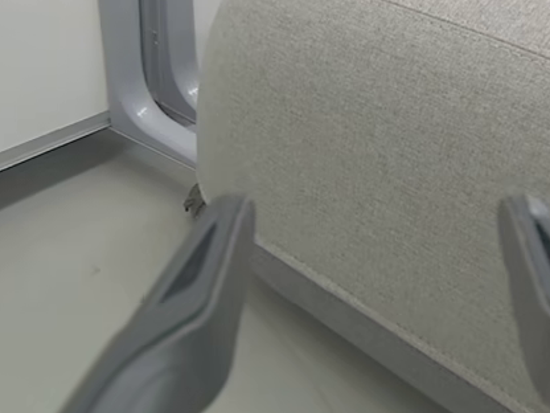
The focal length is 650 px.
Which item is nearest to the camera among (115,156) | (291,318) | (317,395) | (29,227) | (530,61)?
(530,61)

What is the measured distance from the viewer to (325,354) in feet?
1.92

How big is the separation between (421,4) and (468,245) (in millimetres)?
148

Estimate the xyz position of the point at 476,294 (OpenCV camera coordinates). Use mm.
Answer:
(122, 54, 380)

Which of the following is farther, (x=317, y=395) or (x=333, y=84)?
(x=317, y=395)

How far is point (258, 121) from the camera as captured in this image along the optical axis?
46.9 cm

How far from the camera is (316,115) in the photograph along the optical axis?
0.42m

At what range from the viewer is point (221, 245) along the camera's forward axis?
0.316ft

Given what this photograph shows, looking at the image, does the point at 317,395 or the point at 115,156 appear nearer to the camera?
the point at 317,395

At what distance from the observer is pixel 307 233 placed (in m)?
0.48

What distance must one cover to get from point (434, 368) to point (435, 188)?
0.15 metres

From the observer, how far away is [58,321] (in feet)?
2.02

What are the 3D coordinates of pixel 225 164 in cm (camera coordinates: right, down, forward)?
(-3.7, -3.3, 51.8)

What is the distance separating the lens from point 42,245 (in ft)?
2.28

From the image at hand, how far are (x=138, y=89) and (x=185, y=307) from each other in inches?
27.86

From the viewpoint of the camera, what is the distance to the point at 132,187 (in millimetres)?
778

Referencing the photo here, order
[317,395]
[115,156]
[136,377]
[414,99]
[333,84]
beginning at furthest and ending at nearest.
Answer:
[115,156]
[317,395]
[333,84]
[414,99]
[136,377]

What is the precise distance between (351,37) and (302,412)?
1.012ft

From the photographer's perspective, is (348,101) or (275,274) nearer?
(348,101)

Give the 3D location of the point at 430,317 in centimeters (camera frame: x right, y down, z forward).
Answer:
(10.2, 7.3, 41.9)

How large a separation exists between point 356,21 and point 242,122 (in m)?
0.13

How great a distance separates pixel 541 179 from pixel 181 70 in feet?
1.81

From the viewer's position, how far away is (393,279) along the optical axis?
0.43 meters
